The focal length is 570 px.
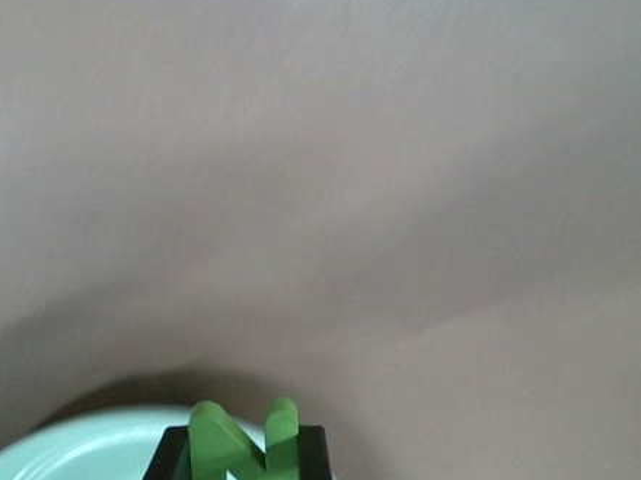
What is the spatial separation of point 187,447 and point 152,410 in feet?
0.286

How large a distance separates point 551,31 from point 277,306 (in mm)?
148

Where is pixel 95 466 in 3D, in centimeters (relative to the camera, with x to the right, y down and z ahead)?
(-9.7, 9.8, 23.4)

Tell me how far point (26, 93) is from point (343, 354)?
0.528 feet

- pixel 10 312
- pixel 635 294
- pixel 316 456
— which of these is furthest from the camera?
pixel 635 294

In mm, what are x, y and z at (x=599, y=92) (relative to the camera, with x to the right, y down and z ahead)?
(106, -56, 223)

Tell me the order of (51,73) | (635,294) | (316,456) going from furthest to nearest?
(635,294) → (51,73) → (316,456)

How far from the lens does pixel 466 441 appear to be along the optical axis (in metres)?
0.259

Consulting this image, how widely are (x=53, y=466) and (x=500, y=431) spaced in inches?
7.80

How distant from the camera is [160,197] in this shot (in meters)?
0.215

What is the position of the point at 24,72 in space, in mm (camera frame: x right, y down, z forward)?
(-107, -61, 197)

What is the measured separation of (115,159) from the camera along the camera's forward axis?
209mm

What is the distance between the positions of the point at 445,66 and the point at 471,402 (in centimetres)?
14.4

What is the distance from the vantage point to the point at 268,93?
209 mm

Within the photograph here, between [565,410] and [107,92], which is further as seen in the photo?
[565,410]

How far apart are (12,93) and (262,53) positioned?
0.305 ft

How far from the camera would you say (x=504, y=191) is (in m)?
0.229

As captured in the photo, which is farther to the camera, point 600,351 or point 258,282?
point 600,351

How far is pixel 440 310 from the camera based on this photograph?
240 millimetres

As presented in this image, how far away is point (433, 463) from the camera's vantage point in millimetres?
261

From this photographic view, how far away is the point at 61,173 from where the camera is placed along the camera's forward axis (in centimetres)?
20.8

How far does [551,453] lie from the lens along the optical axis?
0.872 feet

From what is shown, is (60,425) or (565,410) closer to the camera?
(60,425)
